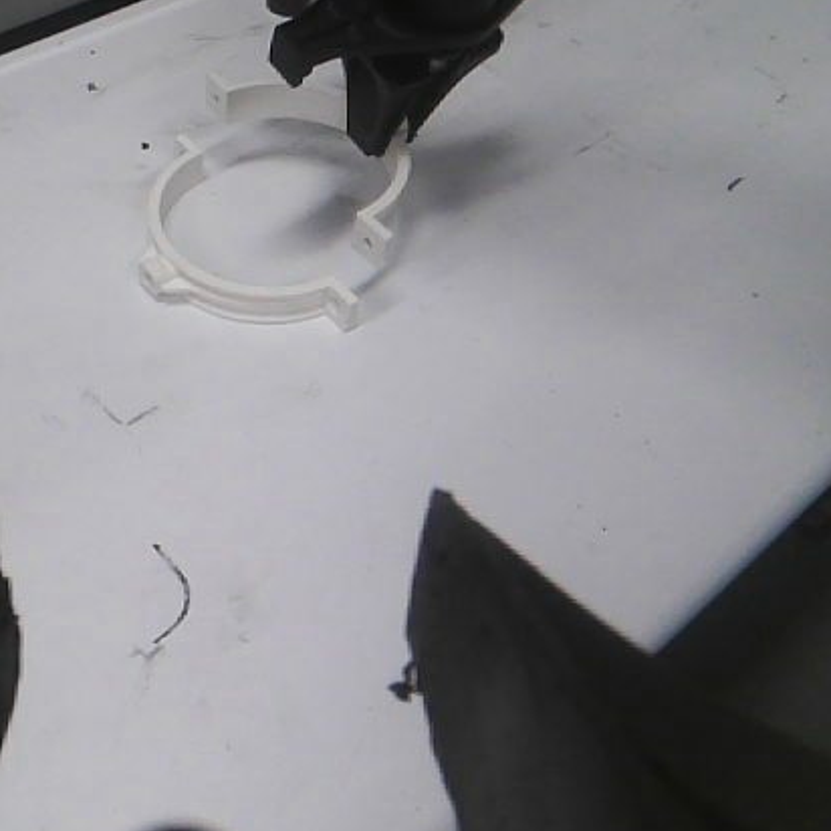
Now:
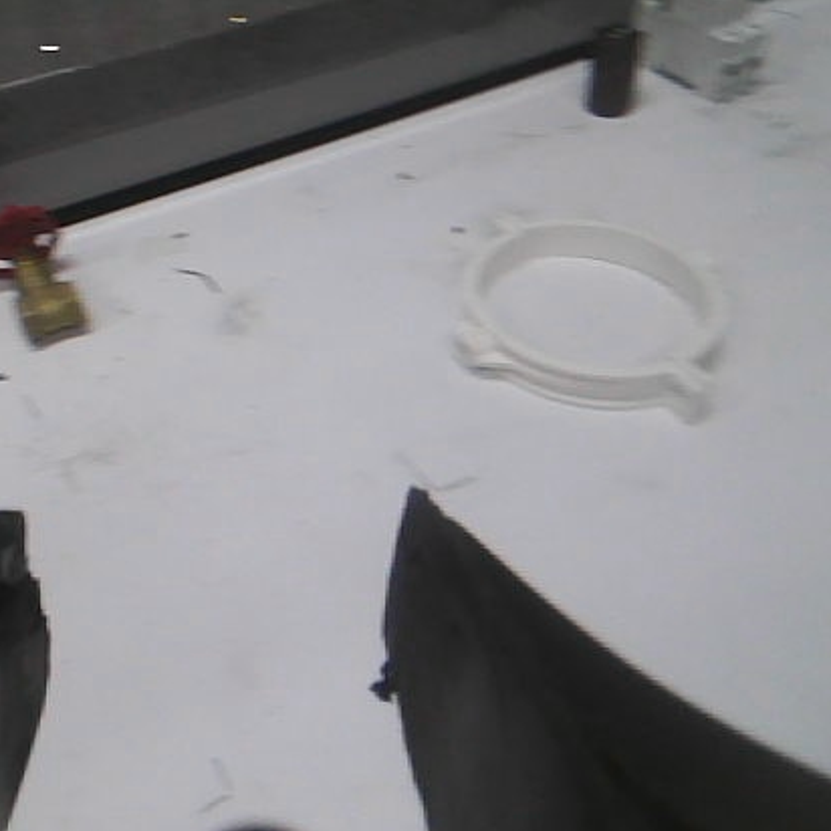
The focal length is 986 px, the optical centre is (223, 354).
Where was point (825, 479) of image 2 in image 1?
[462, 375]
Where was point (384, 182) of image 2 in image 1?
[70, 95]
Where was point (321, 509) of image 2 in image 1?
[11, 459]
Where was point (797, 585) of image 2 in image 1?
[434, 479]
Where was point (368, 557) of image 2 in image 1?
[57, 503]
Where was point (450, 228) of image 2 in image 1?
[136, 144]
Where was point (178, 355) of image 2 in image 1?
out of view
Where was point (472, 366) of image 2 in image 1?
[156, 292]
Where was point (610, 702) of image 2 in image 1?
on the gripper
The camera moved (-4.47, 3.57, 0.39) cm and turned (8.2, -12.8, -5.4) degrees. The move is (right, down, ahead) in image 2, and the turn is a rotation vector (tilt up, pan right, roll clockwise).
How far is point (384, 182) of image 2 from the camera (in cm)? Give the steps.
Match in image 1: (70, 95)
Lens distortion: small
Corrected for the turn = (70, 95) rotated by (-8.2, 12.8, 5.4) degrees = (310, 240)
Shift in x = 310 - 384 = -74 px
Pixels from centre = 310 - 223 = 87 px
Depth = (focal length * move right - pixels from centre * move ahead) / shift = (986 * (-4.47) - 87 * 0.39) / (-74) = (-4407.42 - 33.93) / (-74) = -4441.35 / (-74) = 60.0 cm
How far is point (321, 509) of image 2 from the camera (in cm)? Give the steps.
Match in image 1: (11, 459)
Lens distortion: small
Corrected for the turn = (11, 459) rotated by (-8.2, 12.8, 5.4) degrees = (217, 591)
Shift in x = 217 - 321 = -104 px
Pixels from centre = 217 - 223 = -6 px
Depth = (focal length * move right - pixels from centre * move ahead) / shift = (986 * (-4.47) - (-6) * 0.39) / (-104) = (-4407.42 - (-2.34)) / (-104) = -4405.08 / (-104) = 42.4 cm
